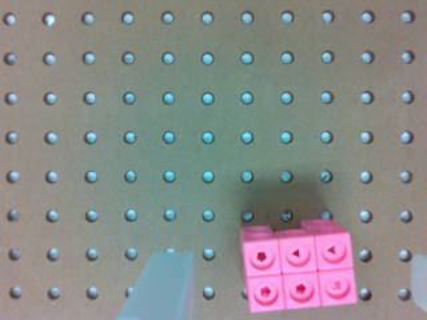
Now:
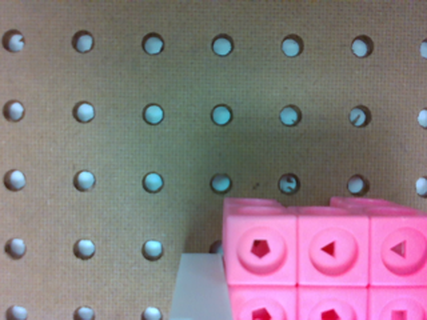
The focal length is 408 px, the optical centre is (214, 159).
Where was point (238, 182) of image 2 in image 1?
[257, 215]
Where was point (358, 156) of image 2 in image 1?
[326, 199]
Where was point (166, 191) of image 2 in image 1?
[216, 220]
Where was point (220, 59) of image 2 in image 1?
[246, 145]
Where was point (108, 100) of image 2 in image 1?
[183, 170]
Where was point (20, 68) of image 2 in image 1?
[133, 153]
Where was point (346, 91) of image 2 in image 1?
[318, 162]
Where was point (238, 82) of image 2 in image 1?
[256, 158]
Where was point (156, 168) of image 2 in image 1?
[210, 207]
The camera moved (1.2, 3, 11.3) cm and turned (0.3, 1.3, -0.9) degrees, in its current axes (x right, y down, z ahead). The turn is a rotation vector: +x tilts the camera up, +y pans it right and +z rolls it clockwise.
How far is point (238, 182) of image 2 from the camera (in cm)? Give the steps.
In image 1: (257, 215)
Lens distortion: small
With the camera's turn undone = (257, 215) rotated by (-0.3, -1.3, 0.9) degrees = (247, 218)
Shift in y = 218 - 182 = 36 px
Pixels from centre = 218 - 159 = 59 px
Depth = (focal length * move down - pixels from centre * move ahead) / shift = (408 * 3 - 59 * 11.3) / 36 = (1224 - 666.7) / 36 = 557.3 / 36 = 15.5 cm
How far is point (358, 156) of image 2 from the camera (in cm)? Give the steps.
In image 1: (326, 199)
Lens distortion: small
With the camera's turn undone = (326, 199) rotated by (-0.3, -1.3, 0.9) degrees = (316, 203)
Shift in y = 203 - 156 = 47 px
Pixels from centre = 203 - 159 = 44 px
Depth = (focal length * move down - pixels from centre * move ahead) / shift = (408 * 3 - 44 * 11.3) / 47 = (1224 - 497.2) / 47 = 726.8 / 47 = 15.5 cm
